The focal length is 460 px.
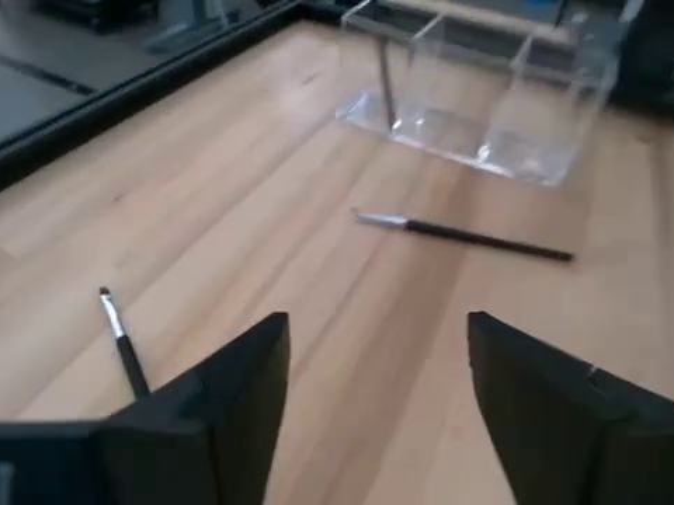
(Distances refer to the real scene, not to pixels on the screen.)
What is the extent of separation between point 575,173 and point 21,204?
385 millimetres

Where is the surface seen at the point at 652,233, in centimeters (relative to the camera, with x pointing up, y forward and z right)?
(1.3, 30.4, 21.3)

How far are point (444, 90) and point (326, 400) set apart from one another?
1.080 ft

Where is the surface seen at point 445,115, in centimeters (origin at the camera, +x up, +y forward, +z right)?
(11.8, 39.1, 9.4)

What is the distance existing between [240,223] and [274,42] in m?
0.283

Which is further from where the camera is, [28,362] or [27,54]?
[27,54]

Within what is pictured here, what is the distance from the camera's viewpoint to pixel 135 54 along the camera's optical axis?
2.383m

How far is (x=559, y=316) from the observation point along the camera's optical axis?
24.7 cm

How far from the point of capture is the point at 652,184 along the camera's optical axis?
1.131 ft

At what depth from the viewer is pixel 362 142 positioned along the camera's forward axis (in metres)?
0.357

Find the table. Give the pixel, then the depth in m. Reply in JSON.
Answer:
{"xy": [378, 330], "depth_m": 0.232}

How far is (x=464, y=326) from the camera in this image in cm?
23.8

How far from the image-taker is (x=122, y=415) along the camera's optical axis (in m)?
0.061

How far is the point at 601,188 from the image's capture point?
335mm

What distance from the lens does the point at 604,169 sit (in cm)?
35.6

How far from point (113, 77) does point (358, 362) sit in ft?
7.903

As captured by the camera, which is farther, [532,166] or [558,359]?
[532,166]

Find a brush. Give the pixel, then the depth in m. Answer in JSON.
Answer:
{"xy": [462, 234], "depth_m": 0.284}

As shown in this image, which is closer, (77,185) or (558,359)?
(558,359)
